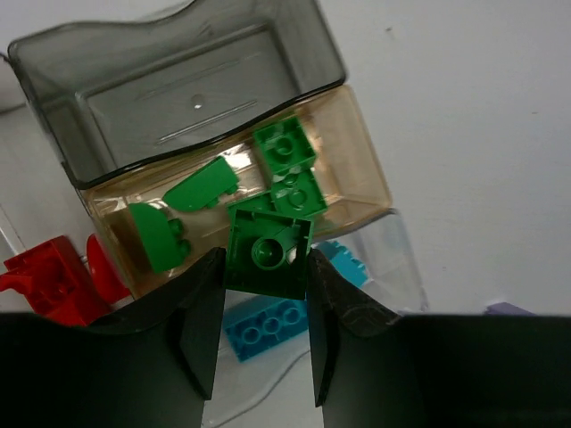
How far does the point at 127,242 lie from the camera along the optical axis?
21.4cm

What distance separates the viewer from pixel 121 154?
9.54 inches

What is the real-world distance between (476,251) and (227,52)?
0.27 meters

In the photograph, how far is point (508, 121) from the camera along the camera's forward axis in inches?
11.88

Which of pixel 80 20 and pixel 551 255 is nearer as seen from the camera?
pixel 80 20

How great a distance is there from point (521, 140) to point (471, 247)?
105 mm

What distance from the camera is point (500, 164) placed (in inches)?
11.97

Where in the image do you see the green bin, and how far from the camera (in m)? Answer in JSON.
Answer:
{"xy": [357, 178], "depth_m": 0.241}

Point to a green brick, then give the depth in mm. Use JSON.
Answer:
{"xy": [268, 259], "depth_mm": 134}

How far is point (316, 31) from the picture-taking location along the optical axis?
0.670 feet

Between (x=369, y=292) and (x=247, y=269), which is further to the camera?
(x=369, y=292)

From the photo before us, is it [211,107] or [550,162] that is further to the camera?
[550,162]

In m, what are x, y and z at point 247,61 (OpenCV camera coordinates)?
(-0.023, -0.113, 0.253)

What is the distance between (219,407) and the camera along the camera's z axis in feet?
0.91

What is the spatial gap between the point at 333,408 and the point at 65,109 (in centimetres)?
22.4

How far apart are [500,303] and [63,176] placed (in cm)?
37.5

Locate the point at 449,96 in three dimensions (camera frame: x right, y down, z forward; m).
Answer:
(0.142, -0.100, 0.289)

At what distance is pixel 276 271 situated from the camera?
13.6 centimetres

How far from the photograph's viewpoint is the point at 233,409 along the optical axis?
0.28 meters
